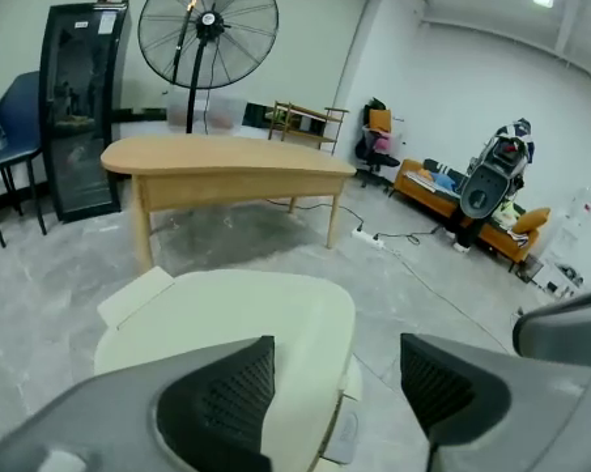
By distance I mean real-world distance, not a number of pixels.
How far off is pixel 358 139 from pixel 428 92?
123.5 centimetres

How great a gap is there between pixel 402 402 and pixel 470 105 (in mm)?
3158

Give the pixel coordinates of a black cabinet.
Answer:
[76, 105]

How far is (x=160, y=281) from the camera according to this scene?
0.243 m

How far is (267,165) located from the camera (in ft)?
1.947

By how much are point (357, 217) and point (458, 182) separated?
1757mm

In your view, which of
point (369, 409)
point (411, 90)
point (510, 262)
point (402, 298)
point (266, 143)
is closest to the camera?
point (369, 409)

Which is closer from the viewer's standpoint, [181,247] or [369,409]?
[369,409]

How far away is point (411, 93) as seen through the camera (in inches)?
85.66

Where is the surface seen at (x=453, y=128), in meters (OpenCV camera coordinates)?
(1.999, -1.475, 1.899)

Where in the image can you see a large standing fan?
(205, 25)

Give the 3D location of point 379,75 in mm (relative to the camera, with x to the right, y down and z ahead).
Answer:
(989, -2137, 2014)

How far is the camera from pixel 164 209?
52.3 centimetres

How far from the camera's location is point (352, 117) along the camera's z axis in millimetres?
2245

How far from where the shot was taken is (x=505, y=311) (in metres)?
0.817

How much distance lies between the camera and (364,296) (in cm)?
82.4

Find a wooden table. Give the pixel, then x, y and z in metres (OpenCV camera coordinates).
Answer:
(228,164), at (-0.187, -0.194, 0.530)

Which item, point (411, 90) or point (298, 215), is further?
point (411, 90)

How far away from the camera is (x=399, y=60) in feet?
6.539

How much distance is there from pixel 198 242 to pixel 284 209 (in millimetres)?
636
